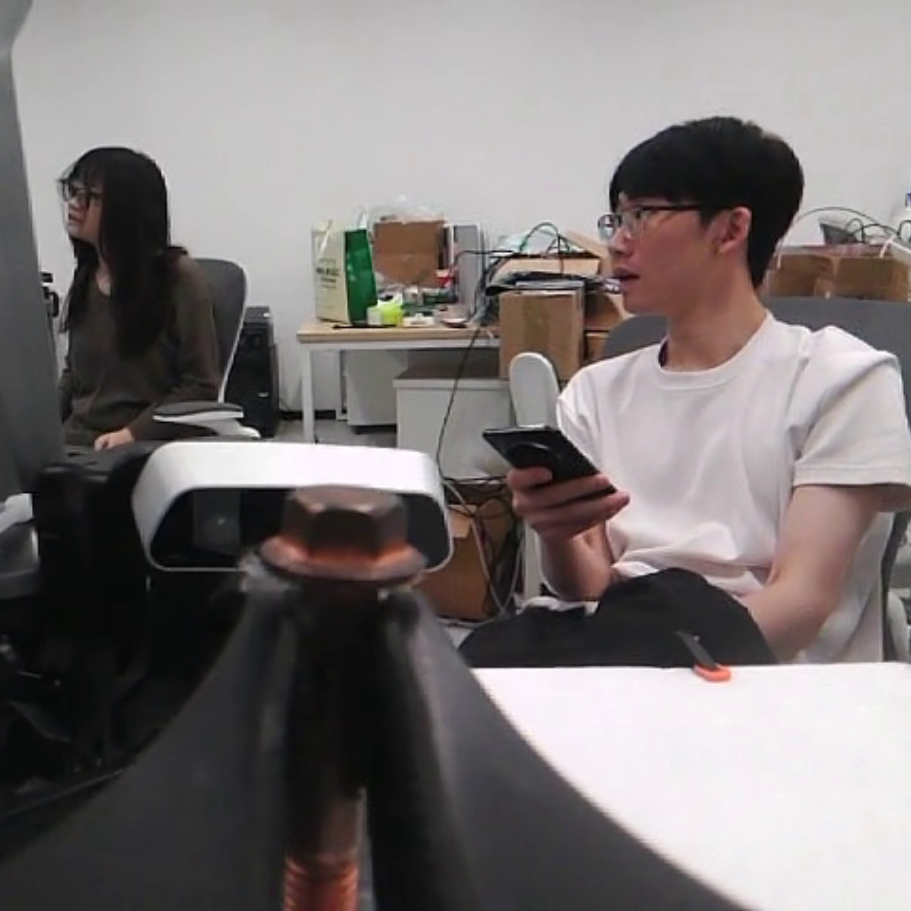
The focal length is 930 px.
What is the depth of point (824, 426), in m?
0.982
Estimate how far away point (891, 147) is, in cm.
349.1
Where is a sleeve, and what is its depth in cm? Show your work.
Pixel: (855, 445)
Opposite edges: (858, 484), (885, 354)
Size in pixels = √((885 - 858)² + (484 - 354)²) = 133 px
Actual size ≈ 14.1 cm
Depth = focal length · actual size / size in pixels = 930 · 14.1 / 133 = 98.6 cm
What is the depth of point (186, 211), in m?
3.709
